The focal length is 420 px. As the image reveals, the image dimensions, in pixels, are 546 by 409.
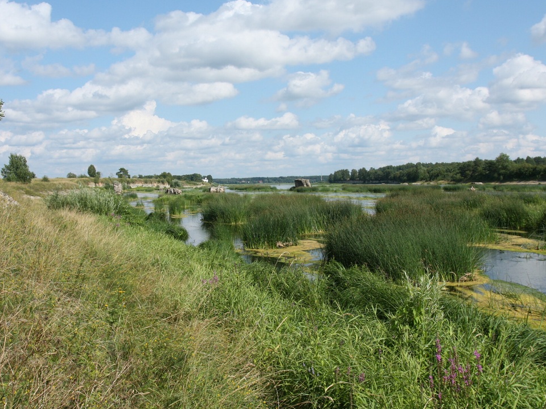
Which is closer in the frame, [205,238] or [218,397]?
[218,397]

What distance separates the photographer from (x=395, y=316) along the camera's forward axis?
5205mm

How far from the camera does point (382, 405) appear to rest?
11.7ft

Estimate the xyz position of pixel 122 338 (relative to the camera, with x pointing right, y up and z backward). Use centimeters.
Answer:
(-141, -126, -377)

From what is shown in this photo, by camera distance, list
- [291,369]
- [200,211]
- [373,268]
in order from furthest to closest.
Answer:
[200,211] → [373,268] → [291,369]

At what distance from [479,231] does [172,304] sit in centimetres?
1115

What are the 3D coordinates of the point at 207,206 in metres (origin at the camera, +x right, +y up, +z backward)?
(-3.64, -0.15, -22.94)

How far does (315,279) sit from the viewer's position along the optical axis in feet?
26.2

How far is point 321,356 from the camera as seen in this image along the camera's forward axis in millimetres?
4245

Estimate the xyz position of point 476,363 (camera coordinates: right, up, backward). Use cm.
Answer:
(174, -138, -375)

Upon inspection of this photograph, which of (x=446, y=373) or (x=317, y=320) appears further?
(x=317, y=320)

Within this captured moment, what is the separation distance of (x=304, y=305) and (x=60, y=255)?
3.70 metres

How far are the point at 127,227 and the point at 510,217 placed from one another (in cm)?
1464

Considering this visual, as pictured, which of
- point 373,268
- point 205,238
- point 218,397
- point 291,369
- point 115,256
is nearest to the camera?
point 218,397

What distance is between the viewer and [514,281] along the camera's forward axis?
9510 mm

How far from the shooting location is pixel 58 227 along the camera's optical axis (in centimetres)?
780

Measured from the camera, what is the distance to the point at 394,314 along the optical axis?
5.71m

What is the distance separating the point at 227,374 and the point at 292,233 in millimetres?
10522

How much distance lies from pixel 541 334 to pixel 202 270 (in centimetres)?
500

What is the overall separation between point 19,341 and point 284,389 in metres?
2.40

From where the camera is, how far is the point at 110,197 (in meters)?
15.9

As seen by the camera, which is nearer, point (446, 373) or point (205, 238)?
point (446, 373)

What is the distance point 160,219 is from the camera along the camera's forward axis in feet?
60.2
